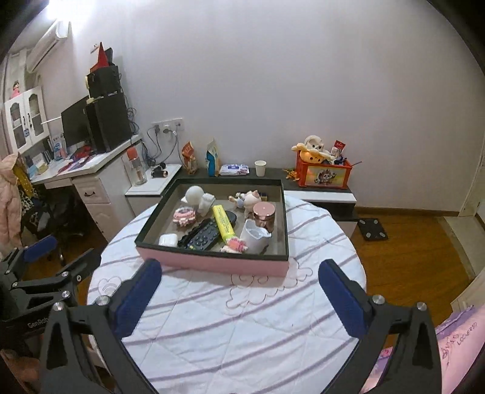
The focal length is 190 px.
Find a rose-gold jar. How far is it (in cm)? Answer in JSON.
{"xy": [264, 215], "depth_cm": 35.7}
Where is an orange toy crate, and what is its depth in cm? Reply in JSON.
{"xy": [324, 173], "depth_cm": 101.9}
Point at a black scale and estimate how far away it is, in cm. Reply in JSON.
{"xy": [372, 229], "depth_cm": 127.2}
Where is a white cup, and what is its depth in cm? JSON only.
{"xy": [255, 235], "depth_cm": 33.2}
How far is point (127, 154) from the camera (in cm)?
106.9
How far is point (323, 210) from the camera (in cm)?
44.9
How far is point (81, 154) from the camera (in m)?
1.02
